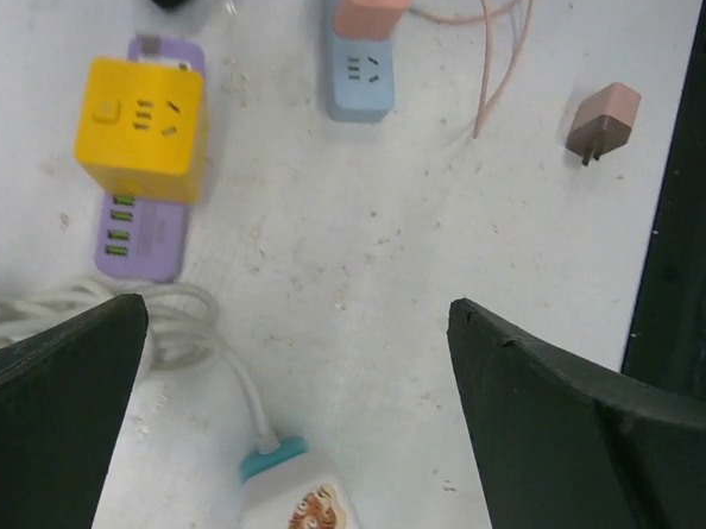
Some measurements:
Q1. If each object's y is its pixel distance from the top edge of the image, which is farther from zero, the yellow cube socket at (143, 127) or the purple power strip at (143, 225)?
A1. The purple power strip

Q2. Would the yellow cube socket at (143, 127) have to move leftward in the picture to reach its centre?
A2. No

